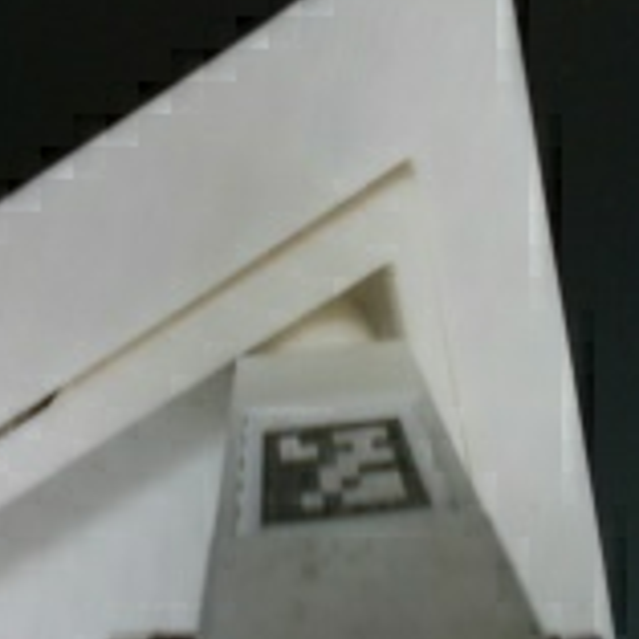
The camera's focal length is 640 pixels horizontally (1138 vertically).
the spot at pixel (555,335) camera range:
12 cm.
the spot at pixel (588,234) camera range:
14 cm.
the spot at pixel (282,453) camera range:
9 cm.
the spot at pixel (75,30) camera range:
13 cm.
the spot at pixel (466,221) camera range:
11 cm.
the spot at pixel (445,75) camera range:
11 cm.
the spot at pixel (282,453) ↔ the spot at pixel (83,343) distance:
5 cm.
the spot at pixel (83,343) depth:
11 cm.
